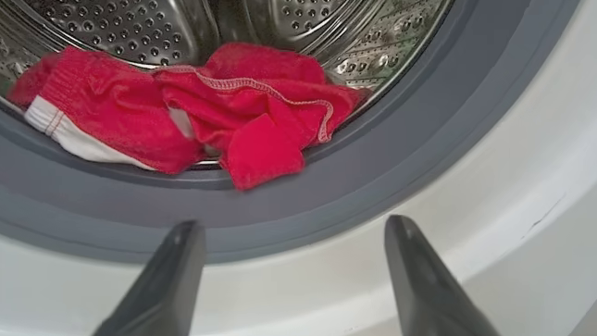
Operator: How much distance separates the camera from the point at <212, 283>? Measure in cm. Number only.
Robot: 28.8
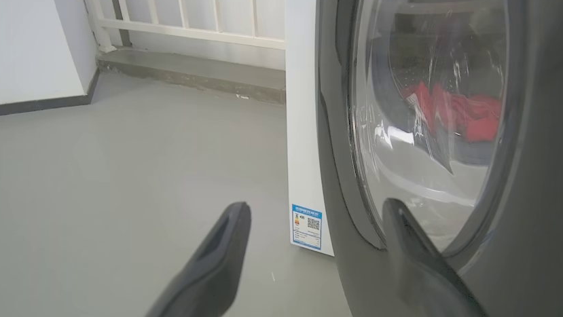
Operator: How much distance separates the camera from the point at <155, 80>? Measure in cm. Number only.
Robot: 156.0
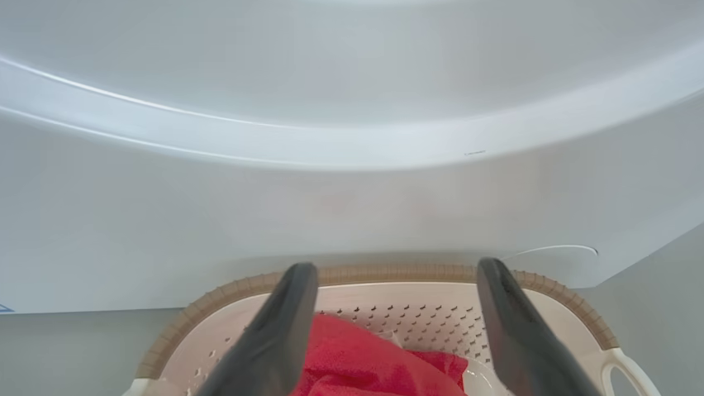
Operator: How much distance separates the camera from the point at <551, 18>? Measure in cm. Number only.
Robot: 16.2
